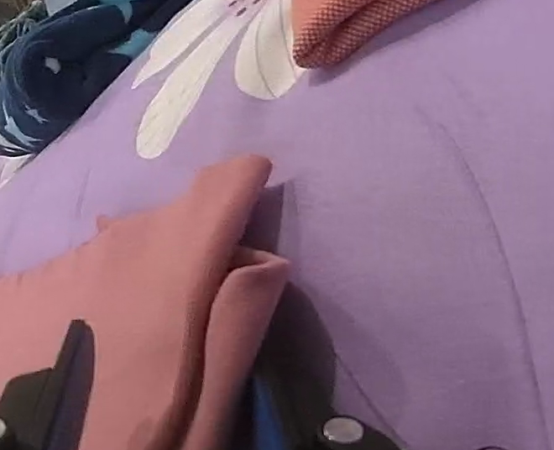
quick q: the spot at pixel (209, 86) under 18 inches from the cam? Yes or no?
Yes

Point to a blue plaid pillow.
There isn't a blue plaid pillow in this view.

Of the spot at pixel (542, 208) and the spot at pixel (43, 226), which sits deeper in the scene?
The spot at pixel (43, 226)

Let me check the distance from the spot at pixel (23, 192) to the rolled navy patterned garment at (78, 46).
5.0 inches

